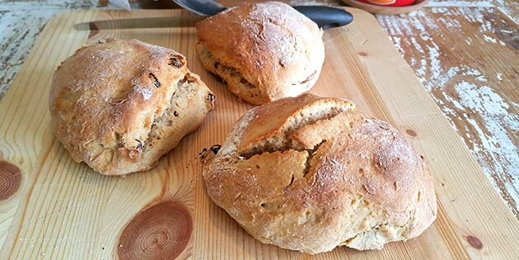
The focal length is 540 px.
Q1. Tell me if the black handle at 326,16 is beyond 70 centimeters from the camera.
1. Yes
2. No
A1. 2.

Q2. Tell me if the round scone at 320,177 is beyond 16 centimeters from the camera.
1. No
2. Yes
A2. 2.

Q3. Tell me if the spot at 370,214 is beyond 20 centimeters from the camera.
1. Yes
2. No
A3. 1.

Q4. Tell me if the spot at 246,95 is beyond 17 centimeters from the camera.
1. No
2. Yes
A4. 2.

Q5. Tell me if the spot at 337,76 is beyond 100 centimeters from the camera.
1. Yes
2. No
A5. 2.

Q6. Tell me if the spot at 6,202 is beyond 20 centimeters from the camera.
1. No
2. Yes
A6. 2.

